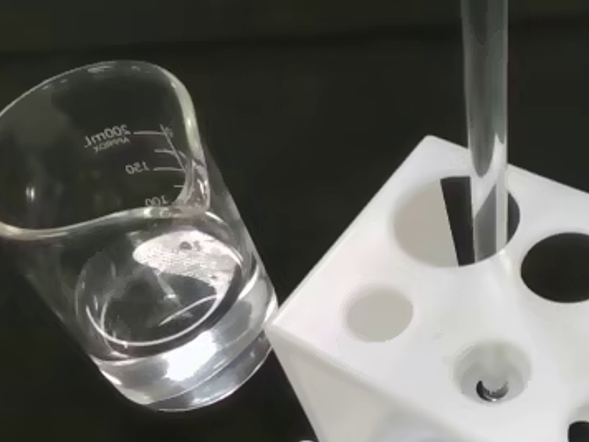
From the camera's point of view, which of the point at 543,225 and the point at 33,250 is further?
the point at 33,250

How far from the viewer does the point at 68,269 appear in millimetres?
280

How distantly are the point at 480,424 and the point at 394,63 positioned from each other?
239mm

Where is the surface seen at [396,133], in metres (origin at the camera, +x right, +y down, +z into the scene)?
(0.040, -0.034, 0.395)

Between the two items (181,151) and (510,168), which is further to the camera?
(181,151)

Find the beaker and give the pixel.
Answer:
[128, 265]

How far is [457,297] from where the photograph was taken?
230mm

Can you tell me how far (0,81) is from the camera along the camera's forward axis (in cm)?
47.9

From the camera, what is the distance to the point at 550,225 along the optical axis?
23.7 centimetres

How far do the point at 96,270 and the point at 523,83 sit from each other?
19.5cm

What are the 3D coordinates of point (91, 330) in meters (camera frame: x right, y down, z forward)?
(-0.061, 0.033, 0.307)

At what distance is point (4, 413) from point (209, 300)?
99mm

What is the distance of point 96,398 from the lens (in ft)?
1.142

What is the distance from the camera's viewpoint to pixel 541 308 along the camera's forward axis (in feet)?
0.727

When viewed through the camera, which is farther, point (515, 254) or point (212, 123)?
point (212, 123)

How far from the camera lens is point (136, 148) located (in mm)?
326

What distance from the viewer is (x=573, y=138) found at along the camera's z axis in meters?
0.370

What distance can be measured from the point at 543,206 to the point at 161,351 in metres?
0.129
